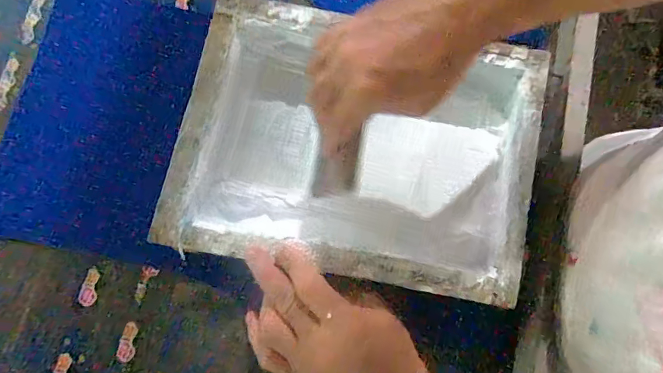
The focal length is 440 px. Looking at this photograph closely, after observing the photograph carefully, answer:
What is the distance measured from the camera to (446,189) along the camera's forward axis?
0.431m

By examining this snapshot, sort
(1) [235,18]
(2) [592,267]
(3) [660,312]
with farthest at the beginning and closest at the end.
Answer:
1. (1) [235,18]
2. (2) [592,267]
3. (3) [660,312]

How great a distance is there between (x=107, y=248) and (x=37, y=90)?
0.187 metres

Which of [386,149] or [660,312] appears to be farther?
[386,149]

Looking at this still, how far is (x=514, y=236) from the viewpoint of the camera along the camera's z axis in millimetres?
381

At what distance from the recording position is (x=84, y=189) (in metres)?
0.472

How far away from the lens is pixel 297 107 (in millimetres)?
458

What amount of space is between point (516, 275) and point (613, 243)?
0.263 ft

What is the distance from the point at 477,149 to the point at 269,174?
0.208 m

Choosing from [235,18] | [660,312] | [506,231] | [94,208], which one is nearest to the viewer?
[660,312]

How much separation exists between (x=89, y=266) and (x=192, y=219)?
0.131m

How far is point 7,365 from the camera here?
436mm

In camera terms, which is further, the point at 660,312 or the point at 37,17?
the point at 37,17

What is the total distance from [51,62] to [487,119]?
46.5 cm

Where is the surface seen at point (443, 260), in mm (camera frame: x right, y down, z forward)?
(106, 68, 410)

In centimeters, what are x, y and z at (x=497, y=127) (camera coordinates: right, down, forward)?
(16.8, -6.0, 43.3)

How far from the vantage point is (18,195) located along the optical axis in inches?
18.31

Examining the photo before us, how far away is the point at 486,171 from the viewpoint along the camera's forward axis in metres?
0.425

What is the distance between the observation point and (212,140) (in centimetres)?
42.7

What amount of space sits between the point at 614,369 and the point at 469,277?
119 mm

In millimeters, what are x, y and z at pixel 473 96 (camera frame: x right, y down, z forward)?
(150, -95, 451)

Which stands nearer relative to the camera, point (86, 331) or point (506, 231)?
point (506, 231)

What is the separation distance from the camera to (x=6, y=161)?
1.545 feet
